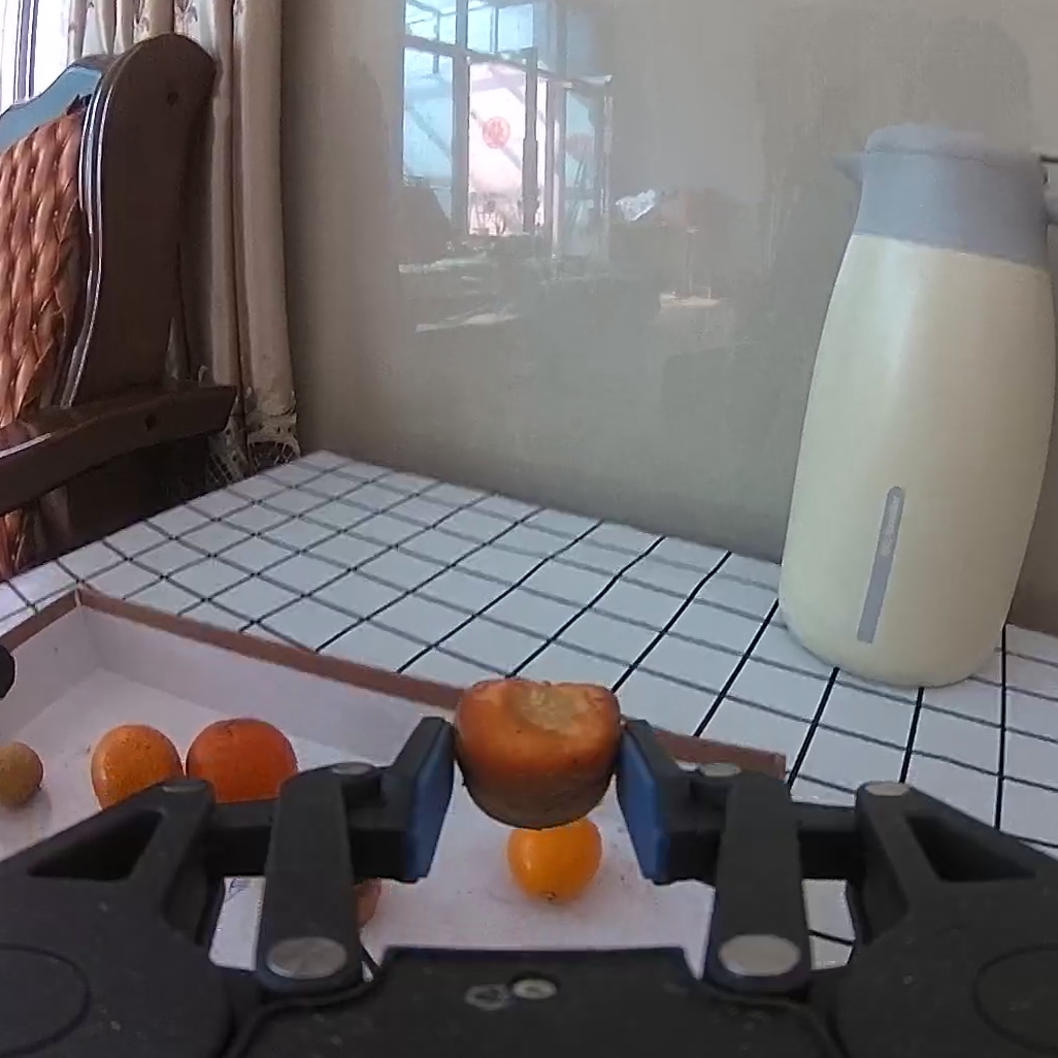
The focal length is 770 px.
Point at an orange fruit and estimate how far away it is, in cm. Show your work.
Location: (537, 749)
Endpoints: (457, 750), (616, 761)
Size in pixels = √((616 - 457)² + (761 - 750)²) = 159 px
Physical size ≈ 2.5 cm
Depth = focal length × physical size / size in pixels = 770 × 2.5 / 159 = 12.1 cm
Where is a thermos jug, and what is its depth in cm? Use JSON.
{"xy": [927, 434], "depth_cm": 31.2}
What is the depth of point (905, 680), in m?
0.356
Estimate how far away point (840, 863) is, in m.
0.083
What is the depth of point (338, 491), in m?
0.592
